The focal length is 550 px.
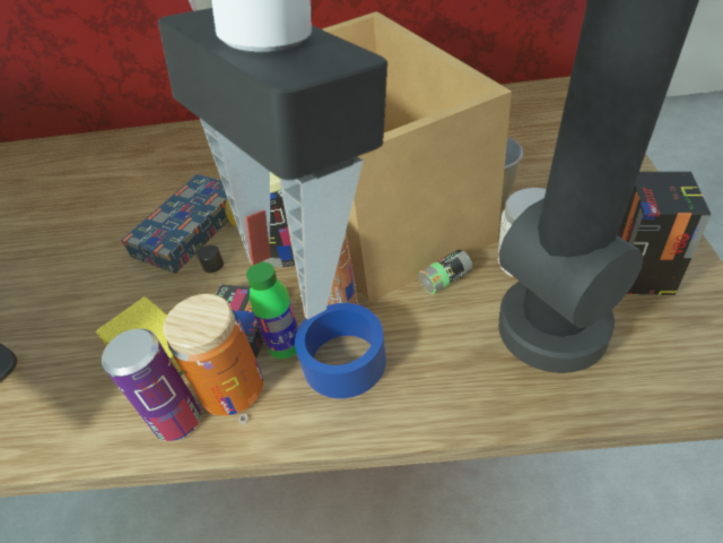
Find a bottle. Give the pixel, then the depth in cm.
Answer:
(272, 310), 58.9 cm

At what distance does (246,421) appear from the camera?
0.593 m

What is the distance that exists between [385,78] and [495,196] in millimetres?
476

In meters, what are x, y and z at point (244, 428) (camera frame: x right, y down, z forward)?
(-0.126, 0.168, 0.591)

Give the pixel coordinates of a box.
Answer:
(664, 227)

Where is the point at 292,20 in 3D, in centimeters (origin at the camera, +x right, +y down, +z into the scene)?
(-3.0, -10.7, 23.5)

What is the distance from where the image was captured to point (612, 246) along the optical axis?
19.74 inches

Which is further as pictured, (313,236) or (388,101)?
(388,101)

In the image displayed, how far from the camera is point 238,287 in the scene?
0.699 metres

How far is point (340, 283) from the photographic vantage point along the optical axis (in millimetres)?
620

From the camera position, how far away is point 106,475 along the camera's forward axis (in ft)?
1.871

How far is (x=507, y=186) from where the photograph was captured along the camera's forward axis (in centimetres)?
76.1

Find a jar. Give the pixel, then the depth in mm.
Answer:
[214, 354], 527 mm

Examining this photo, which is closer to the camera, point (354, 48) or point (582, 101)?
point (354, 48)

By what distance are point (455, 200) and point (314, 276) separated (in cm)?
39.0

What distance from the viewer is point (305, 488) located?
52.67 inches

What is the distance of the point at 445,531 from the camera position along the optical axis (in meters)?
1.234

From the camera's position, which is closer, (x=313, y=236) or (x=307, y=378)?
(x=313, y=236)

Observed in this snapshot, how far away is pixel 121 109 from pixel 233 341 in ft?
2.378

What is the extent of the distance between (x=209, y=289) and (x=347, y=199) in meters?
0.513
